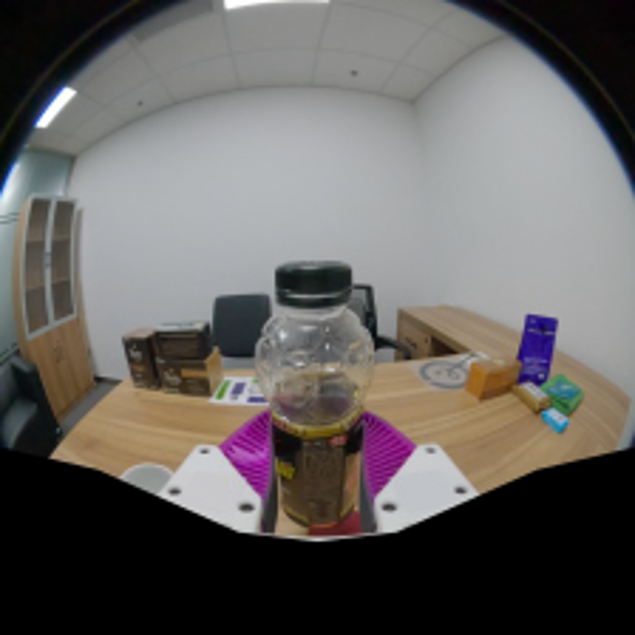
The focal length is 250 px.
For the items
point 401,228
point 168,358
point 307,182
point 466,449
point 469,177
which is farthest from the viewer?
point 401,228

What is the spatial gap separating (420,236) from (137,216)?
7.367 feet

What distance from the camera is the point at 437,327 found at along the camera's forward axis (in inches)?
42.26

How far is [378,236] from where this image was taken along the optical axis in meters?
1.70

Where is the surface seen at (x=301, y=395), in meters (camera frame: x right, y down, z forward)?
(-0.007, 0.031, 0.094)

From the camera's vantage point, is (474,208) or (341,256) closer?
(474,208)

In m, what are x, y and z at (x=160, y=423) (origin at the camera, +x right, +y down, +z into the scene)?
(-0.335, 0.227, 0.404)

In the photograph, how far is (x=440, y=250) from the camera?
64.76 inches

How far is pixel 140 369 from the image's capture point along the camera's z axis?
1.695 feet

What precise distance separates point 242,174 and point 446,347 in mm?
1678

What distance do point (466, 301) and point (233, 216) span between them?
1670mm

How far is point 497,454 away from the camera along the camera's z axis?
0.962 ft

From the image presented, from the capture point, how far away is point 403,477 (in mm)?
73

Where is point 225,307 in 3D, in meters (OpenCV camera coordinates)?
(-0.584, -0.053, 1.470)

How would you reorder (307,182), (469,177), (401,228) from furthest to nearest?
(401,228)
(307,182)
(469,177)

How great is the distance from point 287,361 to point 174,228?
1.88m

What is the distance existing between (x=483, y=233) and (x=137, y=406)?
172.4 centimetres

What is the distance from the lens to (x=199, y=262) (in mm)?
1592

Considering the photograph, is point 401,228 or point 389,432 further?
point 401,228

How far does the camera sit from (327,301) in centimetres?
9.5

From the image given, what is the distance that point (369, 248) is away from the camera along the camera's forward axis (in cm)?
170.8

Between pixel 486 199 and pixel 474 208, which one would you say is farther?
pixel 474 208
